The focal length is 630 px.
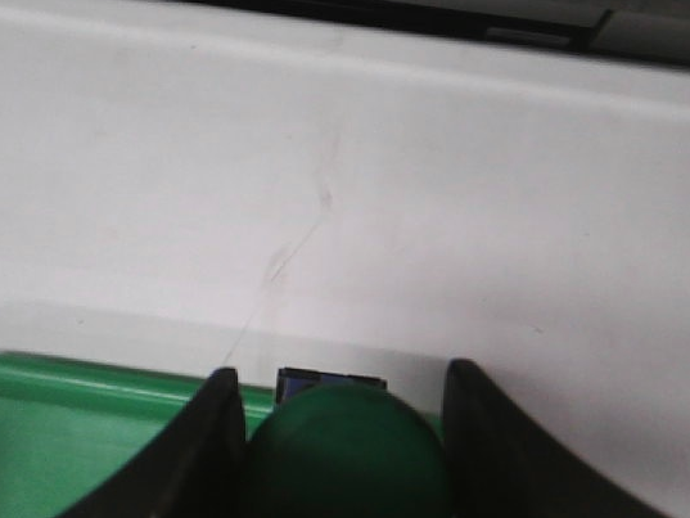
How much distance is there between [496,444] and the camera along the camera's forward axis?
0.280 ft

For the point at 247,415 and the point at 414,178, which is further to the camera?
the point at 414,178

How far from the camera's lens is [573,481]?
0.076 meters

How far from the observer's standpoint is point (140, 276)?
293 millimetres

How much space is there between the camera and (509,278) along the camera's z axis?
11.35 inches

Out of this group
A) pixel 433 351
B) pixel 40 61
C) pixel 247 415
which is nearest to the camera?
pixel 247 415

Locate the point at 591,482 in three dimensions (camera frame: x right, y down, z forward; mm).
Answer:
(29, 26, 76)

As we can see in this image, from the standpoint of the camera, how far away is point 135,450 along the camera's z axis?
28.3cm

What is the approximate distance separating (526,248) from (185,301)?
0.157 m

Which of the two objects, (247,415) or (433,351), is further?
(433,351)

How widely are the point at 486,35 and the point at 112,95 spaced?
18.2cm

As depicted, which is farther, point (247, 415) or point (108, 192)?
point (108, 192)

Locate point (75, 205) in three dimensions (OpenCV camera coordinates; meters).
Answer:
(-0.127, -0.026, 0.298)

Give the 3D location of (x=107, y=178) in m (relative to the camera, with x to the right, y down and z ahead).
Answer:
(-0.113, -0.038, 0.299)

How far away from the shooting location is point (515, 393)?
0.930 feet

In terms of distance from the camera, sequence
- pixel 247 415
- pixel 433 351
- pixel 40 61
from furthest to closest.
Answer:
pixel 40 61
pixel 433 351
pixel 247 415

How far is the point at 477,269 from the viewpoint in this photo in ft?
0.948

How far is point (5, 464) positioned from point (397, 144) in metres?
0.228

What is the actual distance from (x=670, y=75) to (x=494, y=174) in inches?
3.69

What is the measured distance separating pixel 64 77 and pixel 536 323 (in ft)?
0.823

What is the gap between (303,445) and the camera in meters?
0.099

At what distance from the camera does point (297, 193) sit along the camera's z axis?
29.6 cm

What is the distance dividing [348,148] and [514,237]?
0.285 feet
